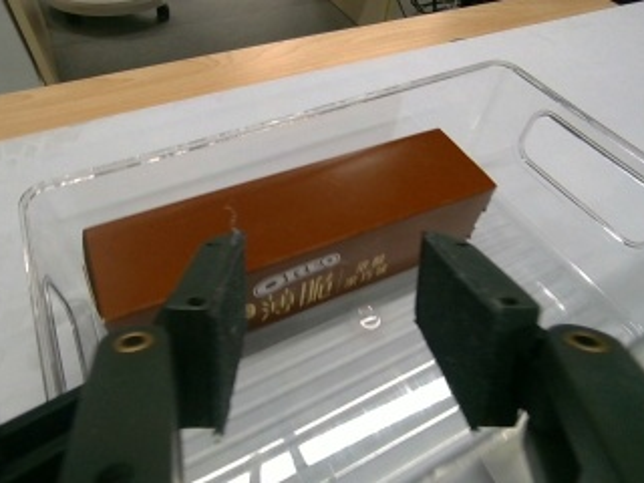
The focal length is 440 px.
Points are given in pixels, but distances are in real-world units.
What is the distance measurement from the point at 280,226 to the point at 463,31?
393 mm

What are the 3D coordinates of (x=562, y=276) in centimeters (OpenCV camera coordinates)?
(13.6, 2.0, 25.9)

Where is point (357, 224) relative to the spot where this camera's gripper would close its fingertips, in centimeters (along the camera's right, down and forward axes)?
(1.4, -1.5, 7.8)

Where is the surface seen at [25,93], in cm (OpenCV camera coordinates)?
(-25.4, -12.7, 35.3)

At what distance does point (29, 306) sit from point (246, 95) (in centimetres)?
21.9

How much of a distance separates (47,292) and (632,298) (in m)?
0.287

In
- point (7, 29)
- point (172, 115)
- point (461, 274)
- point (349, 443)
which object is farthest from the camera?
point (7, 29)

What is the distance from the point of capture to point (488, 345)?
0.074m

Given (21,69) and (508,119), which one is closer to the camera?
(508,119)

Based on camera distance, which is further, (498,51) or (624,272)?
(498,51)

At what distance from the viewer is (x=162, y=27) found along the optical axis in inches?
59.91

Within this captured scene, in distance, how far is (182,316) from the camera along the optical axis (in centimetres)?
7.2

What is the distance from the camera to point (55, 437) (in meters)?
0.062

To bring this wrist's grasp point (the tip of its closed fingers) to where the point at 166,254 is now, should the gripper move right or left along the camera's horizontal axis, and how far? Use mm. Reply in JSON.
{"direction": "left", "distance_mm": 62}

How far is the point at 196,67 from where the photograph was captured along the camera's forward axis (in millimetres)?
397

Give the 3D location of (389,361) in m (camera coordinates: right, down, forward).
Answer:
(0.032, 0.058, 0.215)

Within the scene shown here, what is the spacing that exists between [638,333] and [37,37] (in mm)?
1390

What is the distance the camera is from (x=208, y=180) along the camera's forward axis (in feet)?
0.729

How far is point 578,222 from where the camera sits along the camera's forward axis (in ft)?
0.943

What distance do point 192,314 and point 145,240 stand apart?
112 mm

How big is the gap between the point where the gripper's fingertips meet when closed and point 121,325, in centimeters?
8.5

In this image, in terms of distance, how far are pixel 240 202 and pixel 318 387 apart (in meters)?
0.093

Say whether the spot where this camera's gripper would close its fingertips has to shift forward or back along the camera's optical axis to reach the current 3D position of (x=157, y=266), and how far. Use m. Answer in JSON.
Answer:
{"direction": "forward", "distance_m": 0.051}

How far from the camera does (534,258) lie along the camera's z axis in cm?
26.5

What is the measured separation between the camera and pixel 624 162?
215 mm

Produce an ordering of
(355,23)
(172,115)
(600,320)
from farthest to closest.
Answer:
(355,23) > (172,115) > (600,320)

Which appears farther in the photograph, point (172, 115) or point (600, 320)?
point (172, 115)
